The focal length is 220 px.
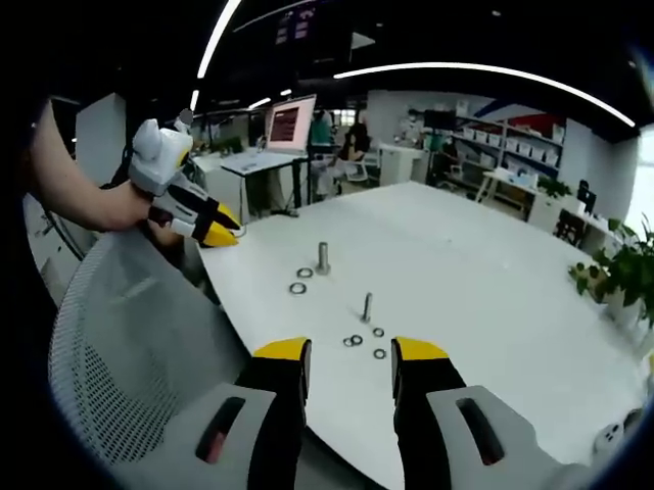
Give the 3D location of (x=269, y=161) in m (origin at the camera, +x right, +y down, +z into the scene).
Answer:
(-0.278, -0.310, 0.740)

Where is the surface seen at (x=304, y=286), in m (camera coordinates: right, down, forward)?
(-0.077, 0.084, 0.418)

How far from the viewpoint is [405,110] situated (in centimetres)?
492.9

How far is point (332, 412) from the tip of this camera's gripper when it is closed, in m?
0.175

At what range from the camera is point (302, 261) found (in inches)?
19.42

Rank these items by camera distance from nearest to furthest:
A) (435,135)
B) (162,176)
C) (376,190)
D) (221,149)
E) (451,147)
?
(162,176)
(376,190)
(221,149)
(435,135)
(451,147)

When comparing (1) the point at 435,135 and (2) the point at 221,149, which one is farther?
(1) the point at 435,135

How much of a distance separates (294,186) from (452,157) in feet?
13.981

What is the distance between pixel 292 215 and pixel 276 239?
0.161 meters

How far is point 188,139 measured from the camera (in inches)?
7.57

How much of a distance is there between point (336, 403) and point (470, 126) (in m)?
5.809

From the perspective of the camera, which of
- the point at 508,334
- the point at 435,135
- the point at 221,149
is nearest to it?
the point at 508,334

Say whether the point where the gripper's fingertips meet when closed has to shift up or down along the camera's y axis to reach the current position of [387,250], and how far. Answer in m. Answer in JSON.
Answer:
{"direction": "up", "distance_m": 0.038}

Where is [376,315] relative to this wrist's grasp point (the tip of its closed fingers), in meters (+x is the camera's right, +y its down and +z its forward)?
(0.047, 0.070, 0.229)

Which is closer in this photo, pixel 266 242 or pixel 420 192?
pixel 266 242

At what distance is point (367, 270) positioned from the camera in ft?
1.553

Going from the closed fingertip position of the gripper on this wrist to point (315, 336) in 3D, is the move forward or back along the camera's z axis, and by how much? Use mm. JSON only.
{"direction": "forward", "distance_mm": 188}

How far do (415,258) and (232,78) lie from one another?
5.642m

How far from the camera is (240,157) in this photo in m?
0.889

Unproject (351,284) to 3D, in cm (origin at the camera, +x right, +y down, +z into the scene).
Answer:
(1.6, 8.2, 43.0)

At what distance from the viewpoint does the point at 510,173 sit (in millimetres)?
2343

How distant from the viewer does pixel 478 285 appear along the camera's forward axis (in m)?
0.423

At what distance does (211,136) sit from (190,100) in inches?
48.15

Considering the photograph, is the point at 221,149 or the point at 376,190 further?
the point at 221,149

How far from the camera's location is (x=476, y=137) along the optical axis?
400.6 cm

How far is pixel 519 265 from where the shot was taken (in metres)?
0.488

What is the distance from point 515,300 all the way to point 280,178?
222.7cm
